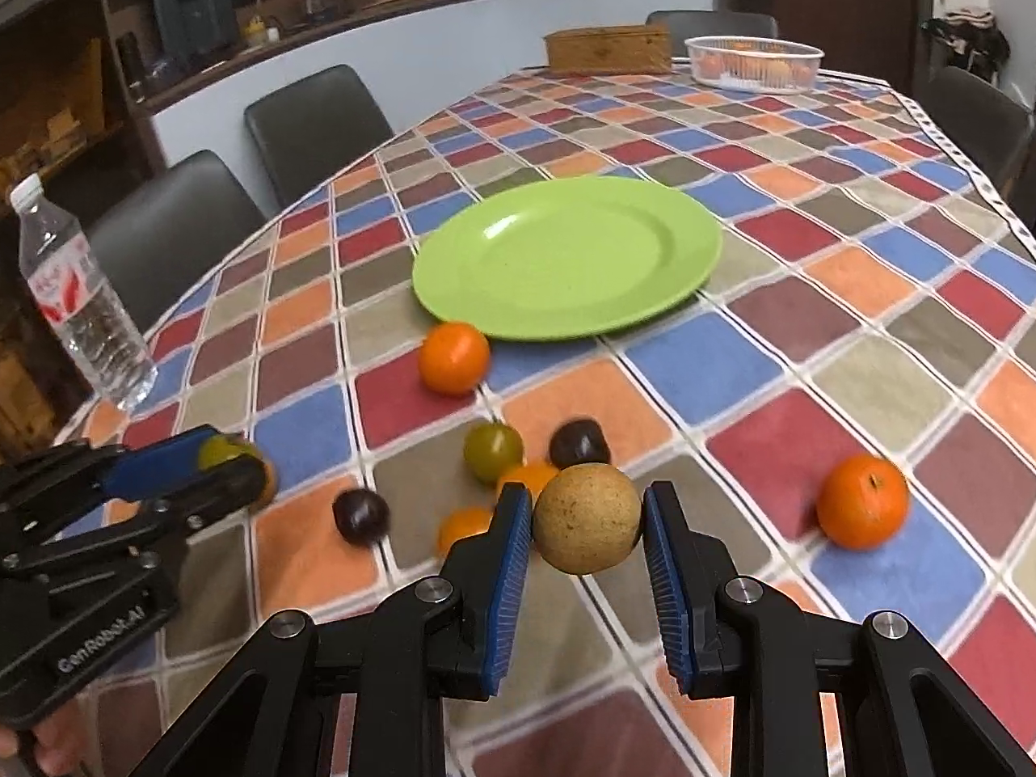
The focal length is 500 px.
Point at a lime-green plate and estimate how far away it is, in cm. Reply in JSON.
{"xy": [581, 255], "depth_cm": 36.1}
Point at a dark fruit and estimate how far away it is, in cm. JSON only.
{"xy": [577, 445], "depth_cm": 21.4}
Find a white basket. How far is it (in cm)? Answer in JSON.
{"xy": [751, 65], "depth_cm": 71.2}
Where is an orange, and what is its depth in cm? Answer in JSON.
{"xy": [864, 496], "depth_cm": 16.9}
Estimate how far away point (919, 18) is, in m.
1.451
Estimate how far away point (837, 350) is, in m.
0.269
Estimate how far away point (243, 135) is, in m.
0.867
